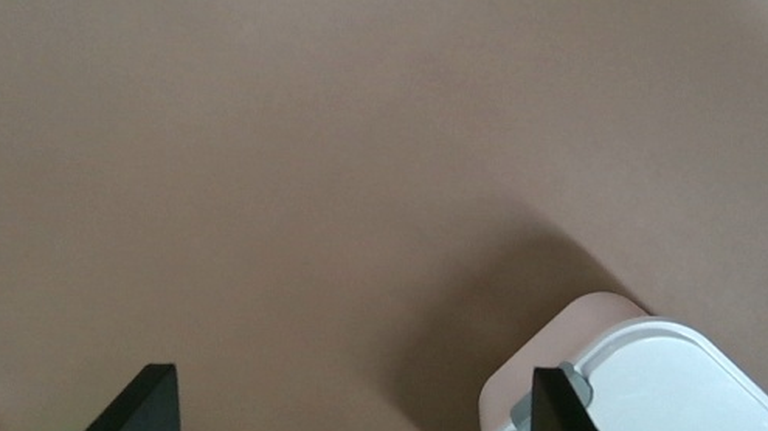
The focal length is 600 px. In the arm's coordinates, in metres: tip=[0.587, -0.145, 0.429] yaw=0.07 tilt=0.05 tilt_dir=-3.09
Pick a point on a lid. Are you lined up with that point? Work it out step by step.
Lid: pixel (671, 393)
Spot straight below the gripper: (406, 203)
Offset right in the image ~ 0.211 m
Offset up in the image ~ -0.137 m
Image right, in the arm's axes = (cos(yaw), sin(yaw)) = (cos(0.07), sin(0.07)) = (0.998, 0.070)
Image up, in the arm's axes = (-sin(yaw), cos(yaw)) = (-0.070, 0.998)
Move = offset right * image right + offset up * image up = 0.211 * (0.998, 0.070) + (-0.137) * (-0.070, 0.998) = (0.220, -0.122) m
Goal = tip + move = (0.587, -0.145) + (0.220, -0.122) = (0.807, -0.267) m
Length of the move = sqrt(0.220**2 + (-0.122)**2) = 0.252 m
Lined up (within 0.02 m)? 0.252 >= 0.02, so no
